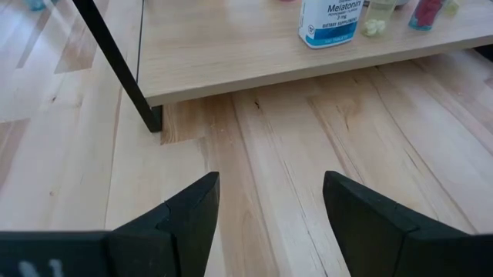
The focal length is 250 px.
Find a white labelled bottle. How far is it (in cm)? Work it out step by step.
Pixel: (330, 21)
Endpoints: (299, 24), (357, 24)
Apparent span = 357 - 299 = 58 px
True span ≈ 5.3 cm
Depth = focal length × true span / apparent span = 250 × 5.3 / 58 = 22.8 cm
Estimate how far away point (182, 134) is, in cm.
24.8
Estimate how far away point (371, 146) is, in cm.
23.2
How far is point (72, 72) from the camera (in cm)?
31.4
